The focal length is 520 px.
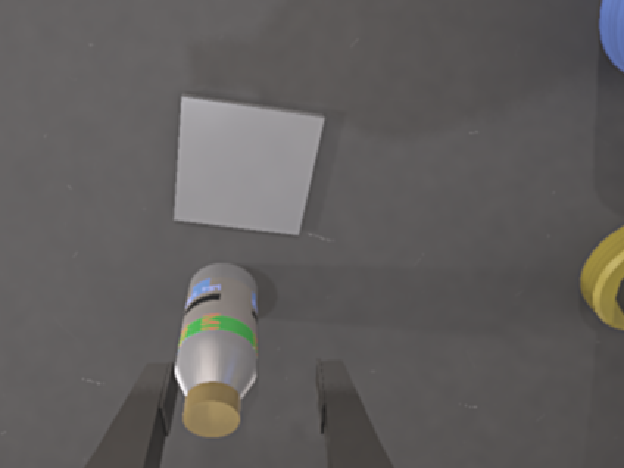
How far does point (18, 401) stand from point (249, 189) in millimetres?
274

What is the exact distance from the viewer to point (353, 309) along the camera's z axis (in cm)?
38.2

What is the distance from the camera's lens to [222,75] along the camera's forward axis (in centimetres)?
28.1

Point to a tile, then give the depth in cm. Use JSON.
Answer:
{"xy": [245, 164], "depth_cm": 30.5}

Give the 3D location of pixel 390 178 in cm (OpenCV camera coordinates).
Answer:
(4.8, -3.4, 32.5)

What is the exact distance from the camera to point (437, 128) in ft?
1.015

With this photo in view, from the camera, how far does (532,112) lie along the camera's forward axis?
0.309 meters

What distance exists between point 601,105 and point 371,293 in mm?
181

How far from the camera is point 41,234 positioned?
0.325 m

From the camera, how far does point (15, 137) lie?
11.39 inches

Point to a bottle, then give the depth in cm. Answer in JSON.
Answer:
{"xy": [218, 348], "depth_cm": 28.6}

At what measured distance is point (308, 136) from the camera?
0.981ft

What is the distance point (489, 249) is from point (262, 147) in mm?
171

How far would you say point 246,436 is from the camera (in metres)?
0.454

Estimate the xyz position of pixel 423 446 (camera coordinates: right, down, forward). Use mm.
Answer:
(100, 193, 480)
